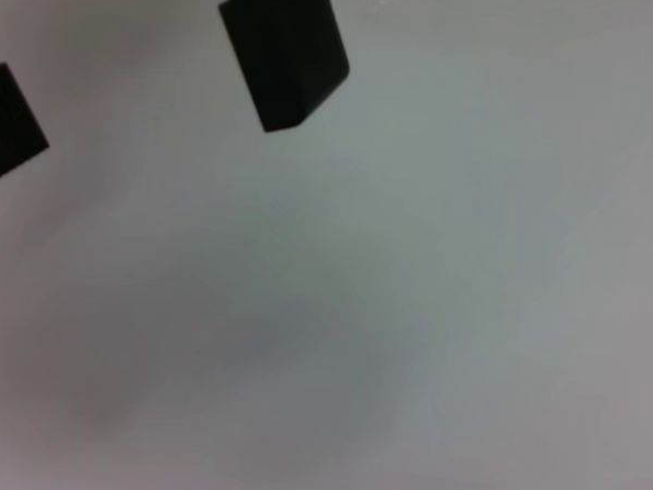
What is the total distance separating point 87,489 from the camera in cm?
20.1

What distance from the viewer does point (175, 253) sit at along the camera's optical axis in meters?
0.202

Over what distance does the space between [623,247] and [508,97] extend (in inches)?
2.09

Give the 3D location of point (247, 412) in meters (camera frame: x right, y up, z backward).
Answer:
(-0.023, -0.049, -0.197)

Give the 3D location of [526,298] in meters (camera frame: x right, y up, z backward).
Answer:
(0.056, -0.015, -0.190)

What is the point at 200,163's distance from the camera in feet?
0.667

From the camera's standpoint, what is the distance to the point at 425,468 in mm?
190

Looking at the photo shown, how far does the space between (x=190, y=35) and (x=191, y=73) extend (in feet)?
0.038

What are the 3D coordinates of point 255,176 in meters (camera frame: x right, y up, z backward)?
(-0.021, 0.021, -0.201)

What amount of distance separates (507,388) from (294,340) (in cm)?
6.2

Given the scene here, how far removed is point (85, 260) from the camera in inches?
8.08

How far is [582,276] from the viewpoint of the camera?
18.9 centimetres

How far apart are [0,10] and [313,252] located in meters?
0.126

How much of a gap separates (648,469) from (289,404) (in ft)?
0.328

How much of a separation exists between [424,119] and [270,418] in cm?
9.8

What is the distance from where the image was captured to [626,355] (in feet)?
0.610

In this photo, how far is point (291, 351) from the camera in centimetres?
19.7

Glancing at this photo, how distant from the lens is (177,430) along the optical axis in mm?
199
